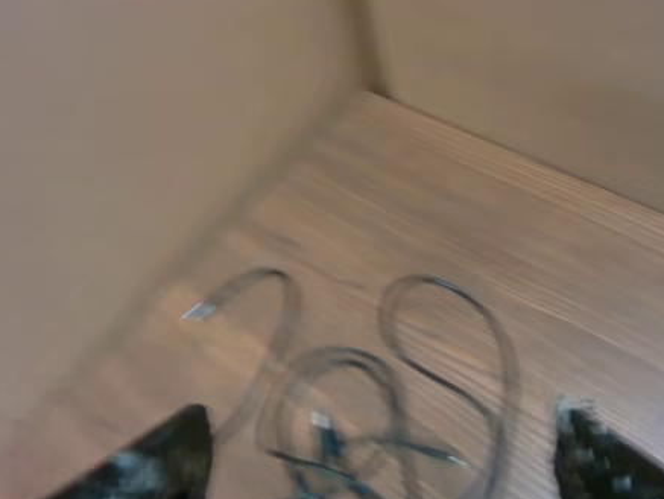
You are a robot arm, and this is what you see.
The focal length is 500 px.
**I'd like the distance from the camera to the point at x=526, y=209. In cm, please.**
56.3

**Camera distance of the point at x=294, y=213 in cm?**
65.1

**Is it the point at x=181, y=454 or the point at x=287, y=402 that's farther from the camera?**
point at x=287, y=402

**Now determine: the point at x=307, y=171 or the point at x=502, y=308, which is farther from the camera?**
point at x=307, y=171

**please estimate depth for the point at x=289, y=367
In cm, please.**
53.6

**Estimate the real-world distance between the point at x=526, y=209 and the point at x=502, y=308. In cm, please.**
13.3

